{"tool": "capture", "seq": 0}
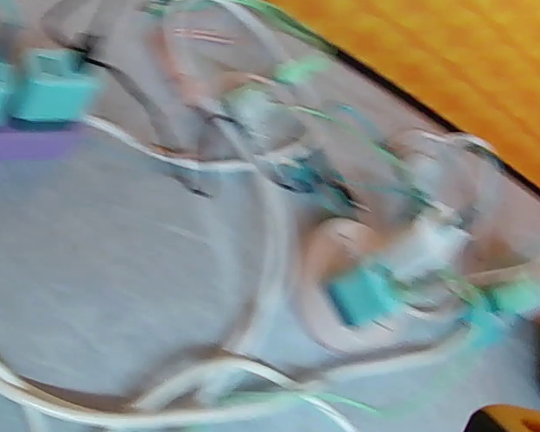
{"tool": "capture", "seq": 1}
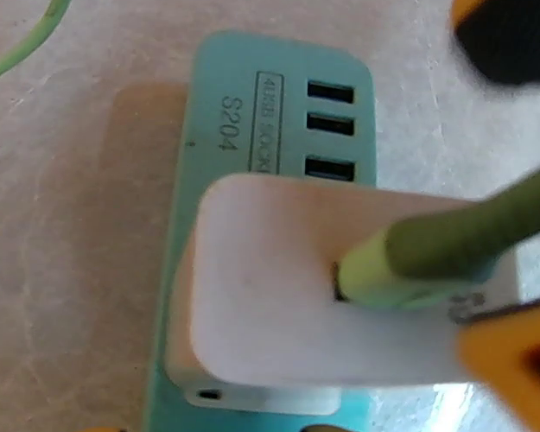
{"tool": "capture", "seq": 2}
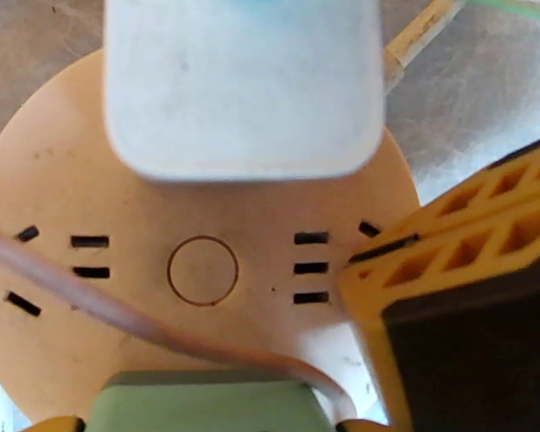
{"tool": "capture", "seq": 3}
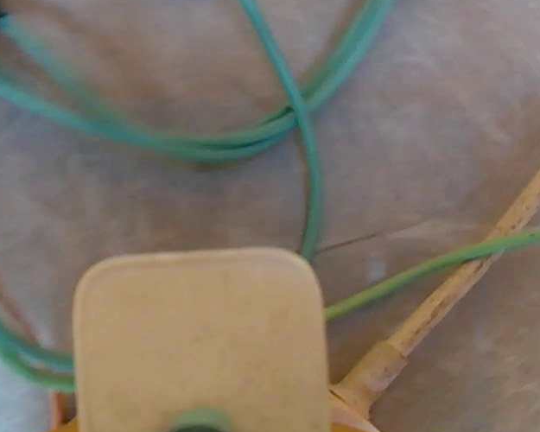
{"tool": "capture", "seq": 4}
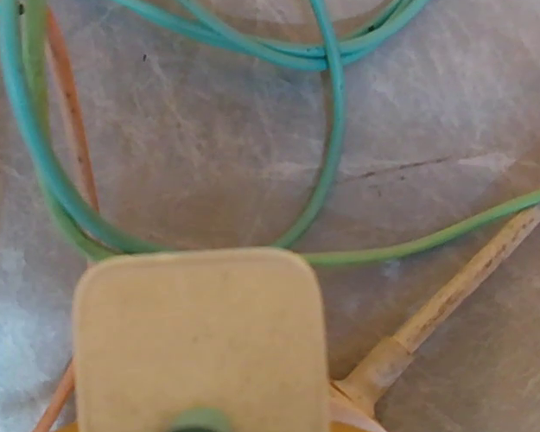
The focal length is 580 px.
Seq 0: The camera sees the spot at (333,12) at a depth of 22.8 in.
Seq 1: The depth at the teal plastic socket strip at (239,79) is 5.5 in.
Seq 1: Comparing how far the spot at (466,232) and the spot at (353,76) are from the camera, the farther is the spot at (353,76).
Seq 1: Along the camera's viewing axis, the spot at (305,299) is 2.8 in out.
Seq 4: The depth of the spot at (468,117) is 6.5 in.
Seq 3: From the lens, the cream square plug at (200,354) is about 2.7 in away.
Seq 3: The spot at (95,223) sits 6.0 in from the camera.
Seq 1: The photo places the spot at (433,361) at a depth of 2.9 in.
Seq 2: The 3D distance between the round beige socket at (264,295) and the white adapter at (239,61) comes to 2.6 in.
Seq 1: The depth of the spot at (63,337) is 5.6 in.
